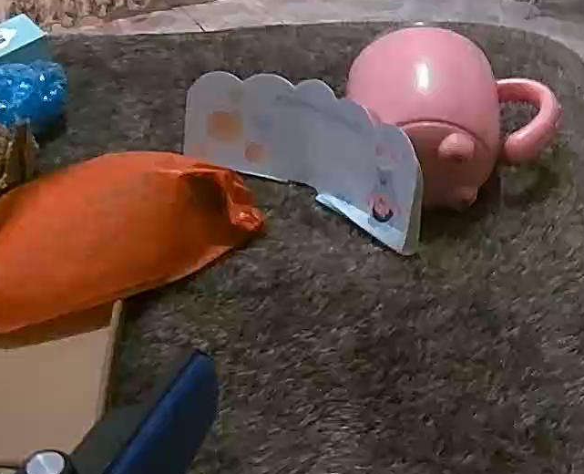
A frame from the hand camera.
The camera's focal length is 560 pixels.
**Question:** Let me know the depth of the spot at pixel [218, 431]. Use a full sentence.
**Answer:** By my estimate, the spot at pixel [218, 431] is 18 cm from the camera.

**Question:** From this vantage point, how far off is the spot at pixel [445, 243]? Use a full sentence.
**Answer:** The picture puts the spot at pixel [445, 243] at a depth of 24 cm.

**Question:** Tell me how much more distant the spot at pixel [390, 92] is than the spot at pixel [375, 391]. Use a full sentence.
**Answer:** The additional distance from the camera to the spot at pixel [390, 92], beyond the spot at pixel [375, 391], is 6 cm.

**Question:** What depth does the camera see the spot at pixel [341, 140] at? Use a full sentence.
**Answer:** From the lens, the spot at pixel [341, 140] is about 26 cm away.

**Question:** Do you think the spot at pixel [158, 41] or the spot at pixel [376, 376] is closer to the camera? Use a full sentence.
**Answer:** Between the spot at pixel [376, 376] and the spot at pixel [158, 41], the nearer to the camera turns out to be the spot at pixel [376, 376].

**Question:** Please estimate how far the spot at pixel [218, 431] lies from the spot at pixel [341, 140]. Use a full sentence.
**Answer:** Taking depth into account, the spot at pixel [218, 431] and the spot at pixel [341, 140] are 14 cm apart.

